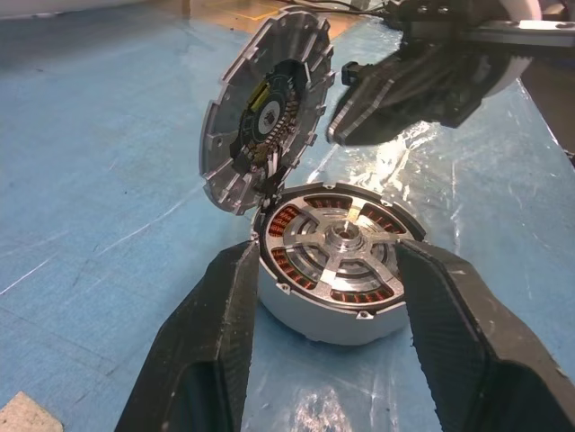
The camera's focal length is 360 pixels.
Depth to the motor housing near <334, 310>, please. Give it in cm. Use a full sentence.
Seen from the camera, the motor housing near <334, 310> lies at a depth of 14.3 cm.
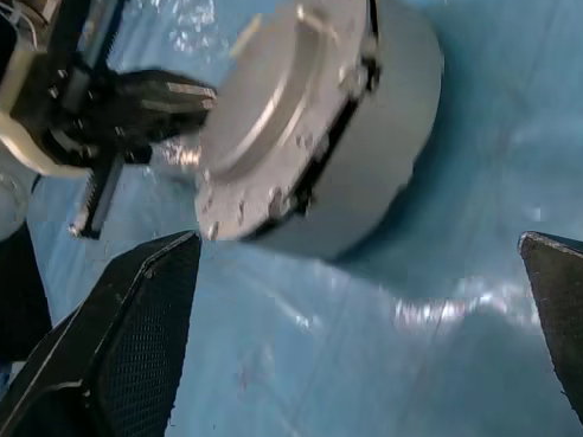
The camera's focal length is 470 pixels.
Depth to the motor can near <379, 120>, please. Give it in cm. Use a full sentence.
Seen from the camera, the motor can near <379, 120> lies at a depth of 11.2 cm.
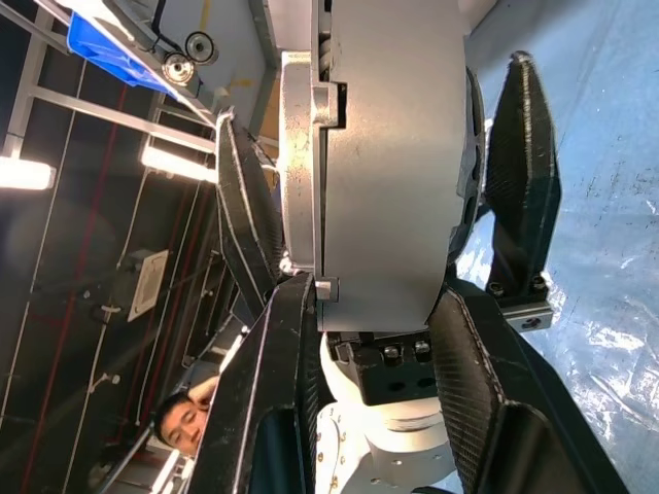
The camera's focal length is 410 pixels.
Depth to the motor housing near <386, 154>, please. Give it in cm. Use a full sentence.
Seen from the camera, the motor housing near <386, 154> lies at a depth of 7.3 cm.
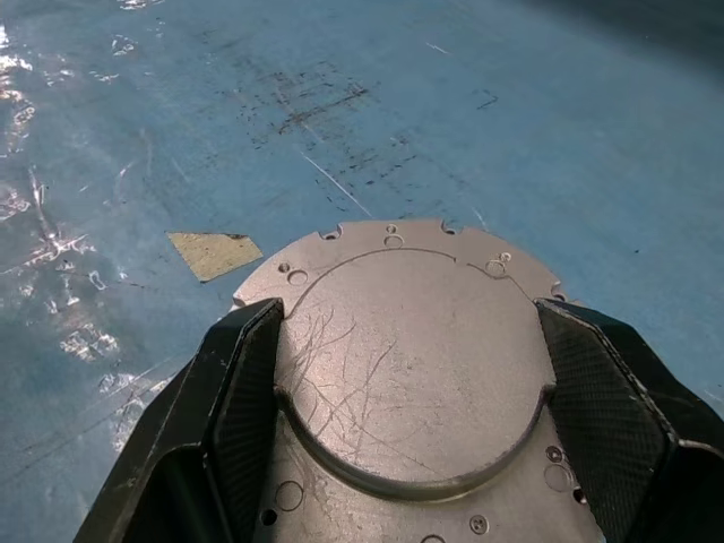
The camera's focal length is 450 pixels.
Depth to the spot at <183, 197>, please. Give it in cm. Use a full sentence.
Seen from the camera, the spot at <183, 197> lies at a depth of 17.7 cm.
